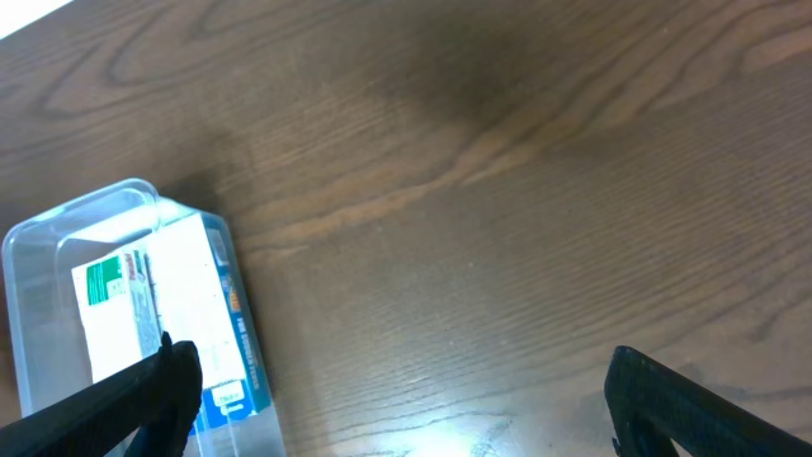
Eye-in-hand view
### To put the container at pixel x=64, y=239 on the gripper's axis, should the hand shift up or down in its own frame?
down

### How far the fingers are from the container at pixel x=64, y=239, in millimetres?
about 348 millimetres

